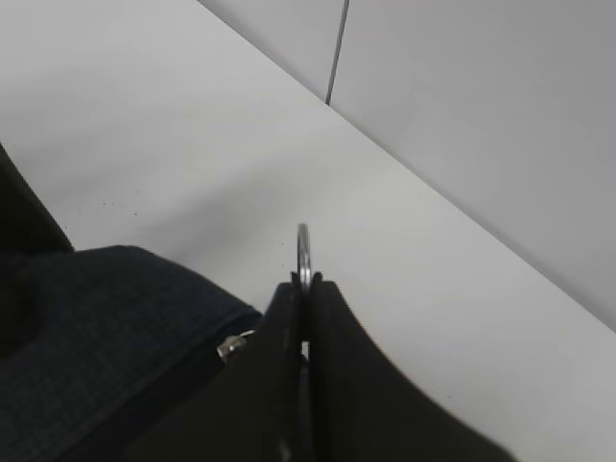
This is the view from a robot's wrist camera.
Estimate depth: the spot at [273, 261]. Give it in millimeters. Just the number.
348

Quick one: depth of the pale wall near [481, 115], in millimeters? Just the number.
352

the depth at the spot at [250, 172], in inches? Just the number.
16.0

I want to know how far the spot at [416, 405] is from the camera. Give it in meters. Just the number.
0.068

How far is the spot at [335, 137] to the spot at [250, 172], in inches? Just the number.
3.7

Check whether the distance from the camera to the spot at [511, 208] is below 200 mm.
No

